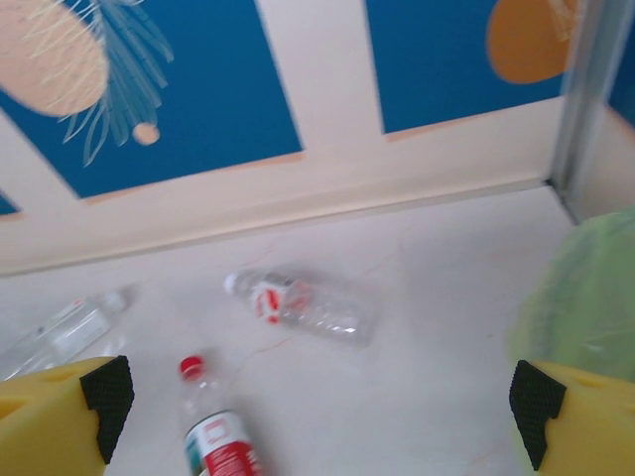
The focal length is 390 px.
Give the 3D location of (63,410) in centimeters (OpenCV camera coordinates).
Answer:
(-4.7, 3.2, 7.2)

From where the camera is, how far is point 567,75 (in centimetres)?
52.2

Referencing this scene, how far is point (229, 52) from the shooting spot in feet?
1.657

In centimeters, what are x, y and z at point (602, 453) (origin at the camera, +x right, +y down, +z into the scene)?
(4.9, 3.6, 6.5)

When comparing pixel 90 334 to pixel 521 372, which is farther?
pixel 90 334

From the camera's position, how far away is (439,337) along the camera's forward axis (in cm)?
48.0

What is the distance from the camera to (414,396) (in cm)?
43.9

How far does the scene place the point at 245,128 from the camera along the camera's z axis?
0.584 m

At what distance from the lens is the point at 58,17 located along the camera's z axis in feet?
1.569

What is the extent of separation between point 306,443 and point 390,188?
413 millimetres

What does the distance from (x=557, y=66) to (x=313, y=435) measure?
56.1 cm

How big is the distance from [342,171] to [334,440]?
0.394 metres

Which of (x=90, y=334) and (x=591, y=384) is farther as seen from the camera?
(x=90, y=334)

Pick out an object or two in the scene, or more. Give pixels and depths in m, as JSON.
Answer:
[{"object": "red-capped bottle", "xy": [213, 426], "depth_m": 0.409}, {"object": "bin", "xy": [585, 297], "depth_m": 0.208}, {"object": "white-labelled bottle", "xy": [65, 332], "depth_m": 0.585}]

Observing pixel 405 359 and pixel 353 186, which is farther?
pixel 353 186

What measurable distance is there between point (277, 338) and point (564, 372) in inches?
18.88

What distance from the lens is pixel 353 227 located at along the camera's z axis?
0.650 m

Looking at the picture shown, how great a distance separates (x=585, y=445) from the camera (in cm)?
6.9
